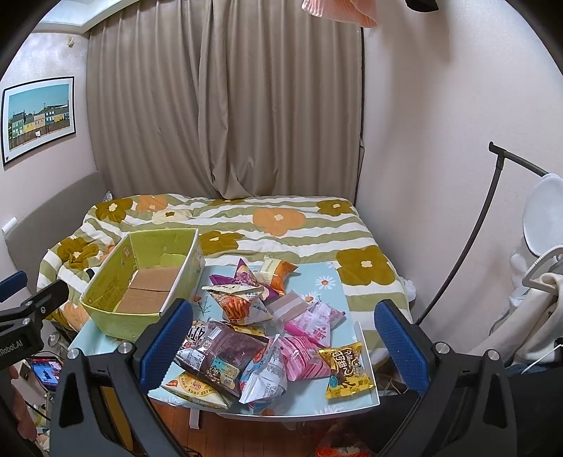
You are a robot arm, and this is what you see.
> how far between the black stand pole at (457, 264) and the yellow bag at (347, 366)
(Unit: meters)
Around 0.478 meters, point to point.
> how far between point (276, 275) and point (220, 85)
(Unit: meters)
Around 1.236 meters, point to point.
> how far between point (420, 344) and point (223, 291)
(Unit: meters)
Around 0.339 meters, point to point.
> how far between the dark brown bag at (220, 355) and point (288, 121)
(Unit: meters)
Around 1.457 meters, point to point.
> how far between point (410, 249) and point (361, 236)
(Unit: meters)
Around 0.263 meters, point to point.
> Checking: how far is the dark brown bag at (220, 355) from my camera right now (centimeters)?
Around 26.2 centimeters.
